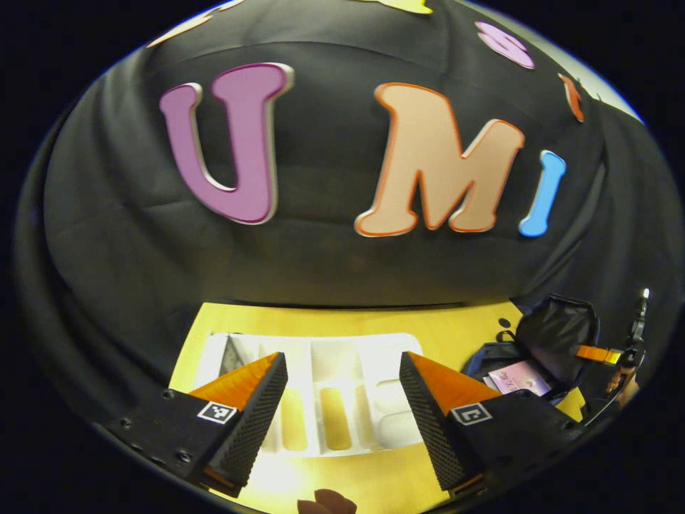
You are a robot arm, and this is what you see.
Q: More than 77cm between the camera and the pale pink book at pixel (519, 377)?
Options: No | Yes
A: No
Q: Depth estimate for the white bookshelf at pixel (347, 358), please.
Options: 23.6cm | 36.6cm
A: 36.6cm
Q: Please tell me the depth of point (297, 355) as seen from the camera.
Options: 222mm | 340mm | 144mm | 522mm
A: 340mm
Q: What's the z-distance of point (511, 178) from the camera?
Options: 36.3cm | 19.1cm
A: 36.3cm
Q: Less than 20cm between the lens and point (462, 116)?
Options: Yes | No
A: No
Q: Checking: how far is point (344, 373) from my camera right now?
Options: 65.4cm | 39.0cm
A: 39.0cm
